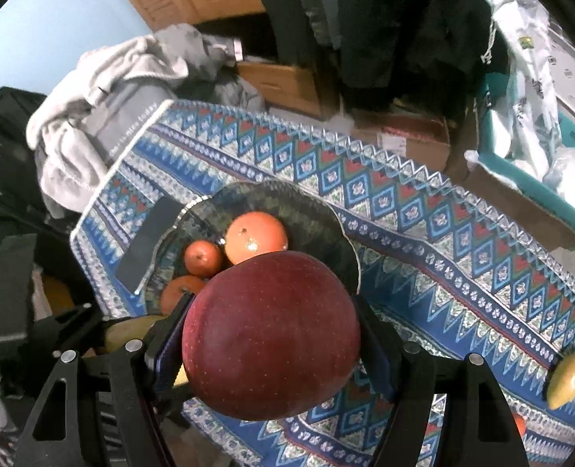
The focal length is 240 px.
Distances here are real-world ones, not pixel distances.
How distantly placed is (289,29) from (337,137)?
334 millimetres

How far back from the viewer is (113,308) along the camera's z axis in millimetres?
289

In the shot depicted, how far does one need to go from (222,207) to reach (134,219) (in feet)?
0.648

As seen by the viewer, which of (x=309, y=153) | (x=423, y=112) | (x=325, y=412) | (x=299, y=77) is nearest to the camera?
(x=325, y=412)

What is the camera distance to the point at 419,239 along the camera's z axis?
0.709 ft

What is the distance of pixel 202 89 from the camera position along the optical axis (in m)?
0.664

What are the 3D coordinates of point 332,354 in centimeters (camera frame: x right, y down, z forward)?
(1.6, 4.2, 7.7)

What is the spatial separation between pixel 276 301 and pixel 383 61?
18.16 inches

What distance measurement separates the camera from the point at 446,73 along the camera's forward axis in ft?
1.066

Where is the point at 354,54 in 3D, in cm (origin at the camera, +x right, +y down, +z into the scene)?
(12.4, -31.4, 33.6)

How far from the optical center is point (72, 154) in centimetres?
33.3

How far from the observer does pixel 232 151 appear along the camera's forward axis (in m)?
0.350

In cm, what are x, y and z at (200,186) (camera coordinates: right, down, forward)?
(-13.2, -7.2, 35.4)

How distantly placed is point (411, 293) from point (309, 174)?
18.5 cm

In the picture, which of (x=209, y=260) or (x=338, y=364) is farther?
(x=209, y=260)

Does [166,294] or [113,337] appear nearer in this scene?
[113,337]

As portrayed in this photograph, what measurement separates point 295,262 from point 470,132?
0.485 m

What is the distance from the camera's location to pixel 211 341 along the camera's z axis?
72 millimetres

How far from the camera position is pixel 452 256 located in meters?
0.203

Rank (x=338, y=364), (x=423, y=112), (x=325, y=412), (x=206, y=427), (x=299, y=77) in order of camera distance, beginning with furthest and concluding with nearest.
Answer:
(x=299, y=77), (x=423, y=112), (x=206, y=427), (x=325, y=412), (x=338, y=364)

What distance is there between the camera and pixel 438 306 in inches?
7.70

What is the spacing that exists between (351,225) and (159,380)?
0.790 ft
